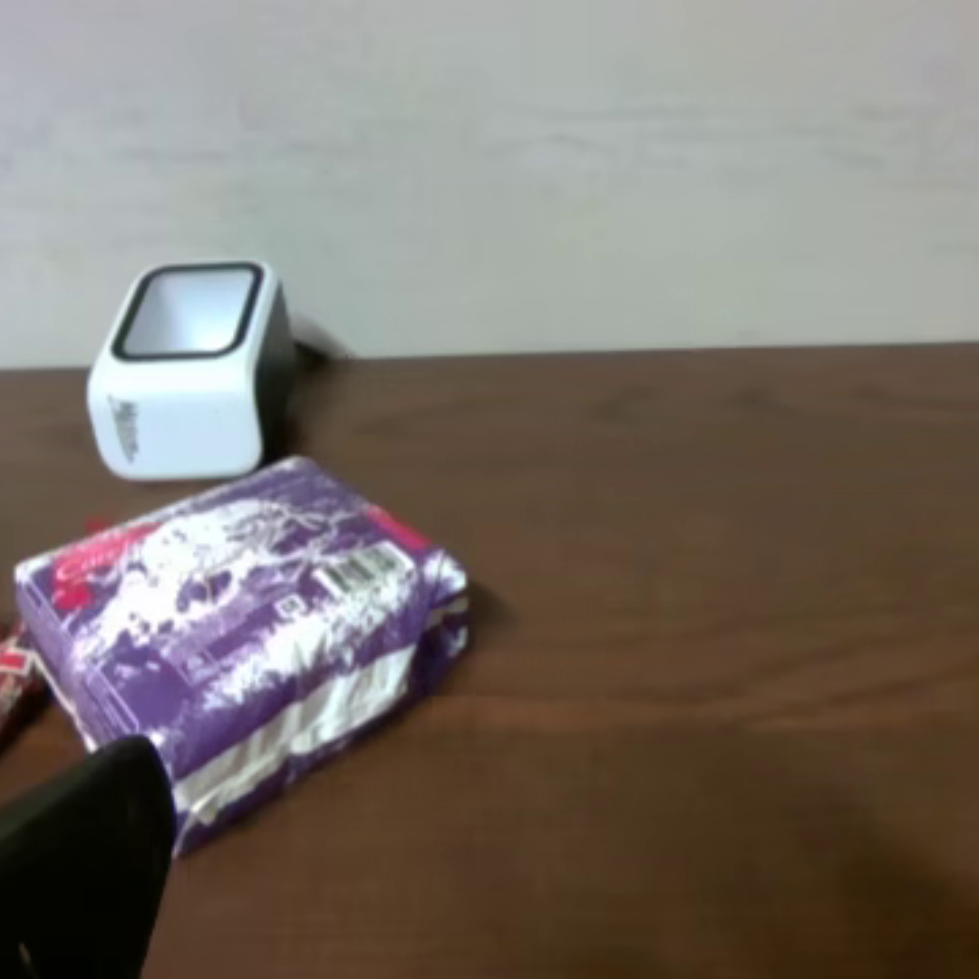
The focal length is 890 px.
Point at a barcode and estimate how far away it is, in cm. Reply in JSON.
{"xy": [368, 567], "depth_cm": 30.8}
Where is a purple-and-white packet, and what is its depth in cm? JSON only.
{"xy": [240, 624], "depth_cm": 28.1}
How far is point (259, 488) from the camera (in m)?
0.345
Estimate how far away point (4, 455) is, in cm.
51.0
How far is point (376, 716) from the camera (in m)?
0.308
